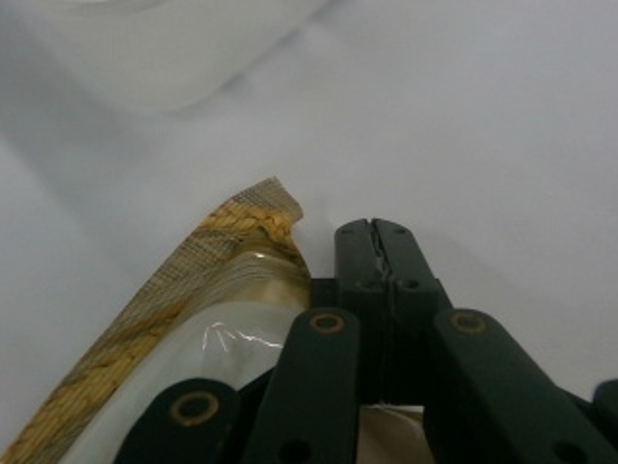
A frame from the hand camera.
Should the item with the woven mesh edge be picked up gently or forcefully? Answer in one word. Gently
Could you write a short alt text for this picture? A black robotic gripper with closed fingers beside a shiny, plastic-like item and a golden woven mesh strip on a pale surface.
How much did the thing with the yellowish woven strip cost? I can't tell its price from this photo.
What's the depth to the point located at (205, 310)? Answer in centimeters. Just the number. 9.4
